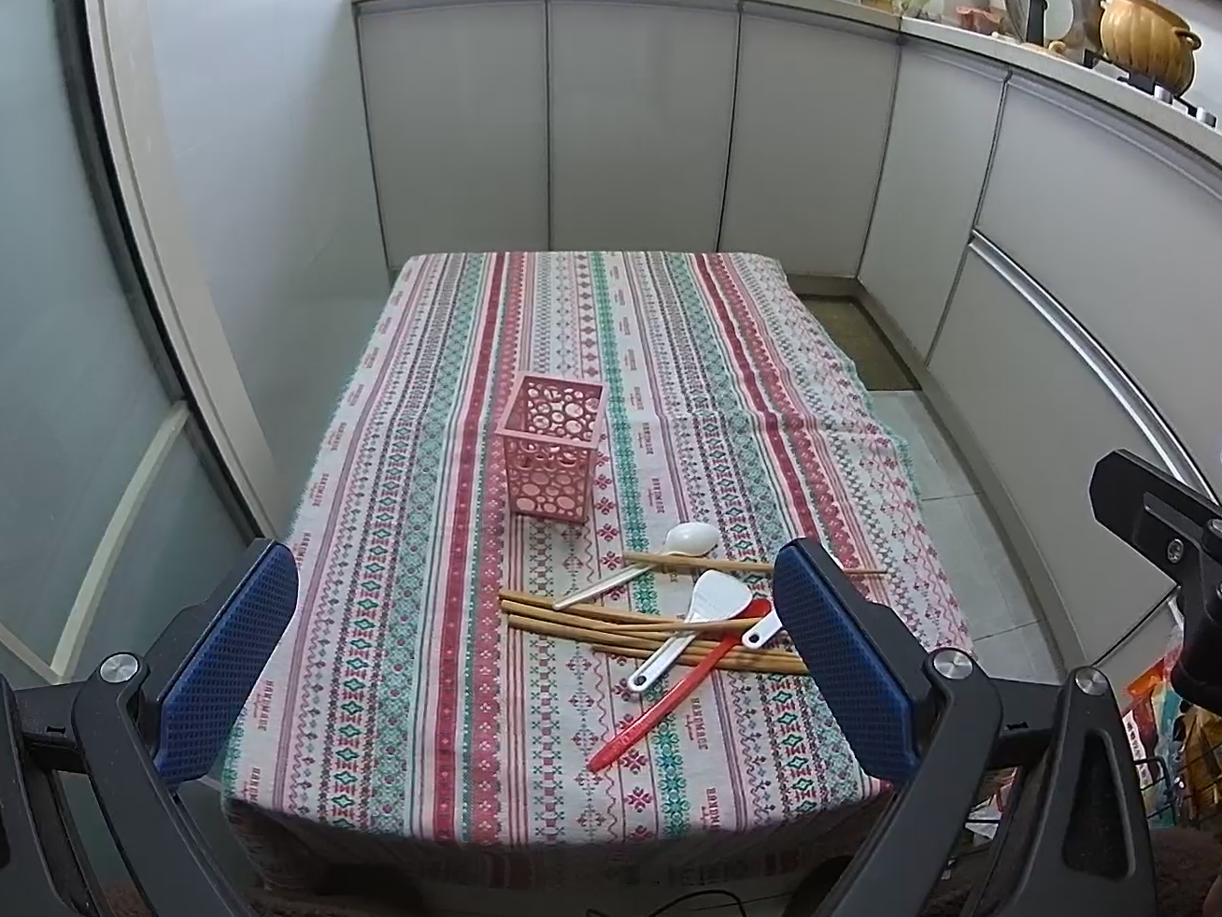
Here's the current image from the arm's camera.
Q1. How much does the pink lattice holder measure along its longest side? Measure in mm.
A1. 119

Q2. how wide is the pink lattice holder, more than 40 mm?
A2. yes

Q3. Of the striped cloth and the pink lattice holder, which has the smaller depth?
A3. striped cloth

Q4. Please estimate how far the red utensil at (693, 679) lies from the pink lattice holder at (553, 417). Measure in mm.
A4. 250

